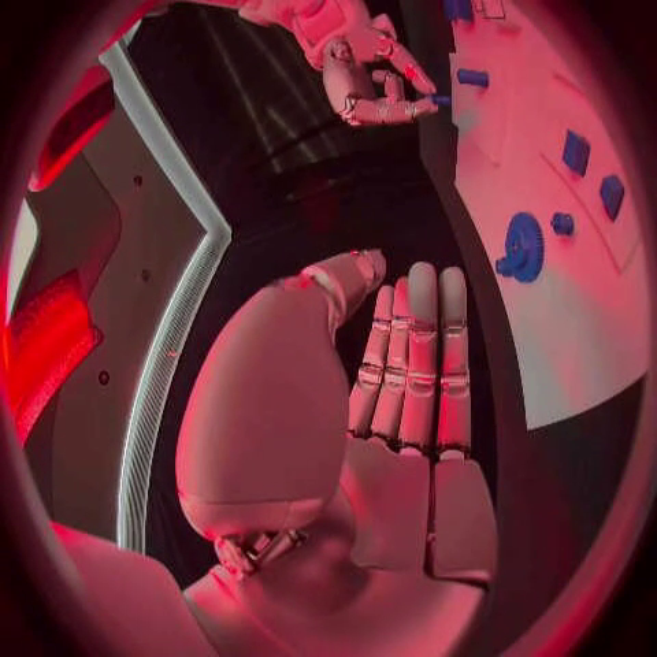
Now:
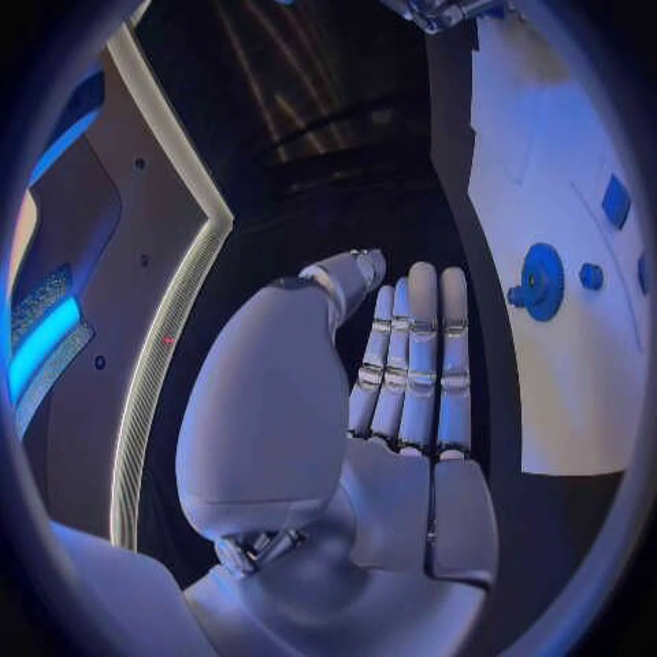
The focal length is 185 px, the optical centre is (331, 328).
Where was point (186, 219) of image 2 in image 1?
[185, 234]
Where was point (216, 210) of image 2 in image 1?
[215, 223]
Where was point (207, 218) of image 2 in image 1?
[205, 232]
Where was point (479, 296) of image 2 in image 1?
[472, 279]
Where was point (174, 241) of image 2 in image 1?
[174, 256]
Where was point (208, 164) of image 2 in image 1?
[205, 180]
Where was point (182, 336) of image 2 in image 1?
[185, 349]
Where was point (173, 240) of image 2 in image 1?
[172, 255]
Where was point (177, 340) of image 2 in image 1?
[179, 353]
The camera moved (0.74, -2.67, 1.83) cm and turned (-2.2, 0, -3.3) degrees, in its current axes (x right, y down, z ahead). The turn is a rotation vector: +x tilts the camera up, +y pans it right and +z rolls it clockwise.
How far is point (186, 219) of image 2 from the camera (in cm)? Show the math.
In image 1: (185, 234)
Lens distortion: too large to triangulate
Depth ≈ 112.3 cm
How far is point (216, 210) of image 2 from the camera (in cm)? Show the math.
In image 1: (215, 223)
Lens distortion: too large to triangulate
Depth ≈ 132.8 cm
